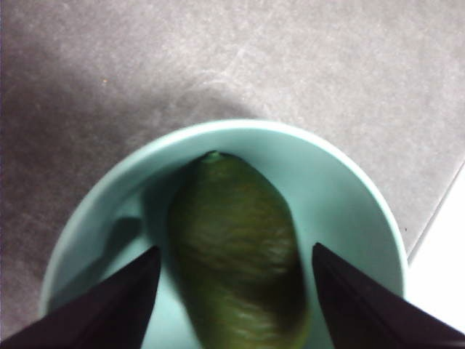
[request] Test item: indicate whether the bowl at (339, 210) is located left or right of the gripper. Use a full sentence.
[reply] The bowl at (339, 210) lies to the gripper's right.
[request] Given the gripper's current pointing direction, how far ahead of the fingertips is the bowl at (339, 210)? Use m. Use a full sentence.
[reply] The forward distance from the fingertips along the gripper's pointing direction to the bowl at (339, 210) is 0.018 m.
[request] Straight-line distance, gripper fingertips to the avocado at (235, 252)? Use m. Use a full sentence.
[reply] The avocado at (235, 252) is located 0.013 m from the end effector's fingertips.
